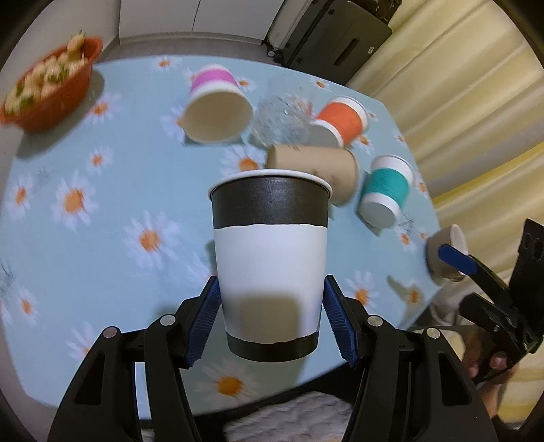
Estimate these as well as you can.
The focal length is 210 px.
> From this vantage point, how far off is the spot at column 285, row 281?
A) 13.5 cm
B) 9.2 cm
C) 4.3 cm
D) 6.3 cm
B)
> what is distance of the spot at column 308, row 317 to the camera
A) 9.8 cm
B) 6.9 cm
A)
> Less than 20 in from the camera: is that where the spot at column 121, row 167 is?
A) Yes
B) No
A)
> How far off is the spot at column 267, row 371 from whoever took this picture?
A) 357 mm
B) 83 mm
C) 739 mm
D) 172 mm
D)
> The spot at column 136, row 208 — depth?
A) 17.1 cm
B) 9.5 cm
A)
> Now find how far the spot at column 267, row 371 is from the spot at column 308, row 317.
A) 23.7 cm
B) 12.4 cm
B)
